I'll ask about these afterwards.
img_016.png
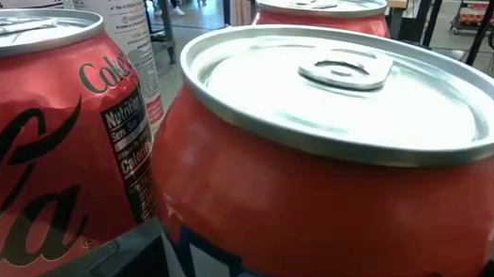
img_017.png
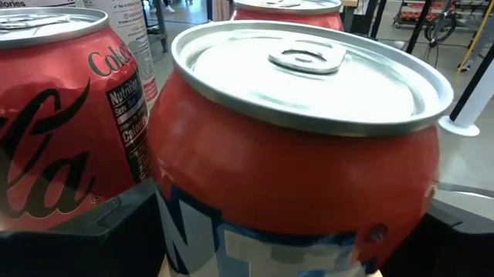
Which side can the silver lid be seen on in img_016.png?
right
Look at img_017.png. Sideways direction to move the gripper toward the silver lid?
right
